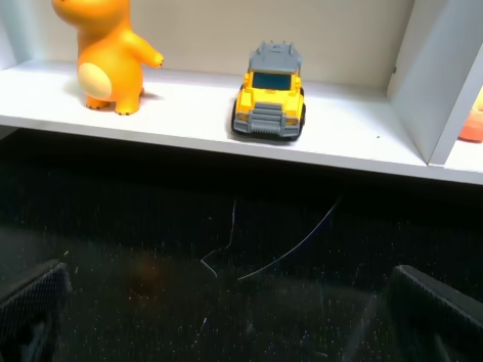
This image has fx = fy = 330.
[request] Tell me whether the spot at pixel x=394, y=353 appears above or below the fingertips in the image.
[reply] below
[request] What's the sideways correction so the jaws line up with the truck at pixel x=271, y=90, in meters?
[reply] right: 0.038 meters
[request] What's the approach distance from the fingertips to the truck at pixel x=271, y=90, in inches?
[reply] 8.2 inches
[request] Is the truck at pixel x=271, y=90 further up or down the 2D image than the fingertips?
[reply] up
